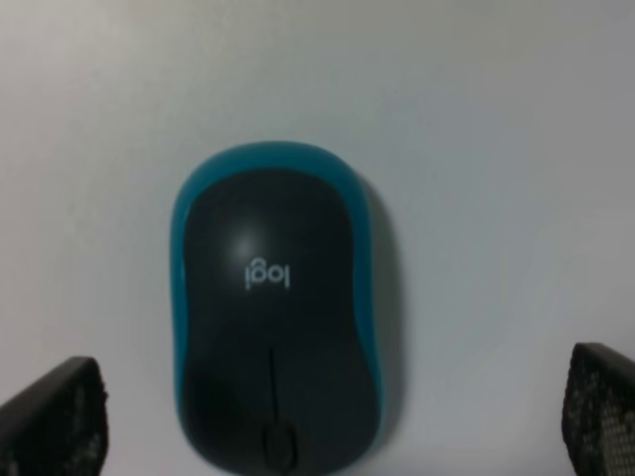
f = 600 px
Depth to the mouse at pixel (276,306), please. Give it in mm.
I'd say 141 millimetres.
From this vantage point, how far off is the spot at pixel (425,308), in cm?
Looks like 18.4 centimetres.
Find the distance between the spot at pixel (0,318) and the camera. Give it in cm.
Close to 18.1 centimetres.
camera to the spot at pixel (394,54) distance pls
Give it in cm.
It's 17.7 centimetres away.
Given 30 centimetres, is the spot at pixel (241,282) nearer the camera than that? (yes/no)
Yes.
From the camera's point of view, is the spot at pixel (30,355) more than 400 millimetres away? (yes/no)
No.
